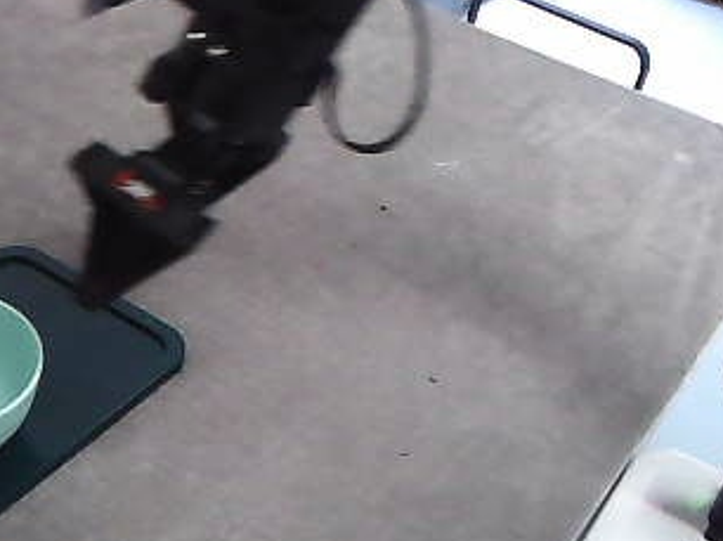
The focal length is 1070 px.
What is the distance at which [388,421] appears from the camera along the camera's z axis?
664 mm

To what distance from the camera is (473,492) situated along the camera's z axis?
2.063 ft

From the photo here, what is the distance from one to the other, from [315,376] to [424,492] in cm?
11.2

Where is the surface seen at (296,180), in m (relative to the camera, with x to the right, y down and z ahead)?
(-0.053, -0.072, 0.873)

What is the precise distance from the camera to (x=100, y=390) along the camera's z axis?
0.64 metres

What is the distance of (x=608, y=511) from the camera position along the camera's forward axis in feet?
2.09

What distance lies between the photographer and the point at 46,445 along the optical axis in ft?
1.96

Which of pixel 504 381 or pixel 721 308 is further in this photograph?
pixel 721 308

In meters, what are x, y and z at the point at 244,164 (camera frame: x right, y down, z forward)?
(-0.058, -0.052, 0.532)

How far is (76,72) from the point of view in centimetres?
95.8

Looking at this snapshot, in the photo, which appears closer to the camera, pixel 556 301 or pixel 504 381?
pixel 504 381

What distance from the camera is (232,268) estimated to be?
0.76 meters

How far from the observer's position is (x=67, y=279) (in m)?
0.71

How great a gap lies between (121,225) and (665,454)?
36.7cm

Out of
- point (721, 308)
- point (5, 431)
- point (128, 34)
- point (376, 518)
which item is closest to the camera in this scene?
point (5, 431)

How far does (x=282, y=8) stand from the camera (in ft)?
1.53

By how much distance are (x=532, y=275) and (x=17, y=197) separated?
38.9cm

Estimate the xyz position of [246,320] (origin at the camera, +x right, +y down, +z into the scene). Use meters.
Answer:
(-0.077, 0.033, 0.720)

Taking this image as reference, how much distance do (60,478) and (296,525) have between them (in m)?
0.14

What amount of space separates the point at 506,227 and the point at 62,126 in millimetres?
369

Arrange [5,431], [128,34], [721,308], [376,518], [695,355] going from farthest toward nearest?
[128,34], [721,308], [695,355], [376,518], [5,431]

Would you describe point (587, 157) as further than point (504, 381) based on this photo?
Yes

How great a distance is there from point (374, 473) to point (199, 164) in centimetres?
21.6
